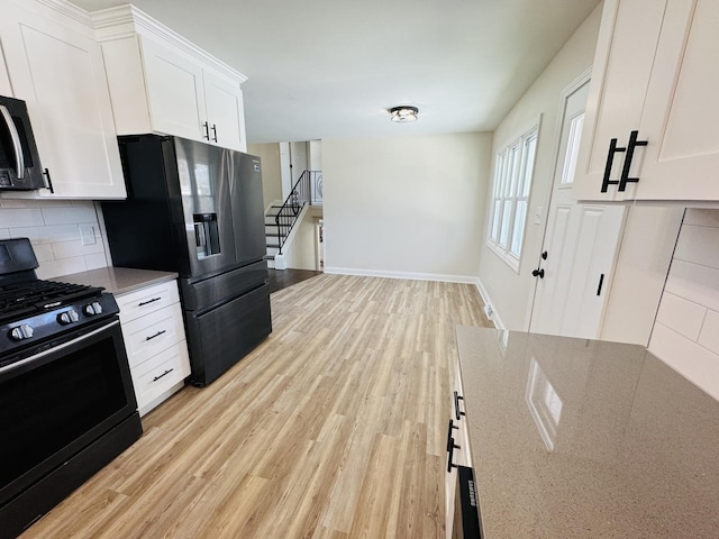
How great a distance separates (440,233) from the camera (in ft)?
16.9

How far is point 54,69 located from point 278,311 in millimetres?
2886

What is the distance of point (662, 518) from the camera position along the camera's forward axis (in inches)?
20.4

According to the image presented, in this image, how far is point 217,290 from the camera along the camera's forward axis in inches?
88.7

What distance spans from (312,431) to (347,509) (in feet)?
1.76

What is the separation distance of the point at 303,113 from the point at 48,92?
8.31 ft

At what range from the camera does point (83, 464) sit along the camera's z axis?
146 cm

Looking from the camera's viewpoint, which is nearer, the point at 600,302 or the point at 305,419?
the point at 600,302

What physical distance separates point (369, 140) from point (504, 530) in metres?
5.35

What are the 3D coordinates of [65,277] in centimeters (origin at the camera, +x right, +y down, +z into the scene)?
(-190, 5, 186)

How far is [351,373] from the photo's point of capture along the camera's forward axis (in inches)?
97.6

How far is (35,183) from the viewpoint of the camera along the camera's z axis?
1470mm

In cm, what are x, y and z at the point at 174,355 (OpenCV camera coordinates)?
(-132, 61, 206)

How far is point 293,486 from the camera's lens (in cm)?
149

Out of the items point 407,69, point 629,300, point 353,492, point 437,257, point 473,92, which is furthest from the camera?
point 437,257

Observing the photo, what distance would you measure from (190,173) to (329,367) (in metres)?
1.86

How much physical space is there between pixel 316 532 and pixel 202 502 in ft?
1.93

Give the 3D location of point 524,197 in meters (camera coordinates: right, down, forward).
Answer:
(1.68, -0.74, 2.94)

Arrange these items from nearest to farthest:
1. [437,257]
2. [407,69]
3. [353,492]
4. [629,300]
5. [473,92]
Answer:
[629,300] → [353,492] → [407,69] → [473,92] → [437,257]

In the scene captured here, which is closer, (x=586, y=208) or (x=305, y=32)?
(x=586, y=208)

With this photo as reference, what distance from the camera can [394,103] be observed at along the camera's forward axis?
3291 millimetres

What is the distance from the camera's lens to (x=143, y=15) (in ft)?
5.55

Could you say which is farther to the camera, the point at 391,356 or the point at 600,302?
the point at 391,356
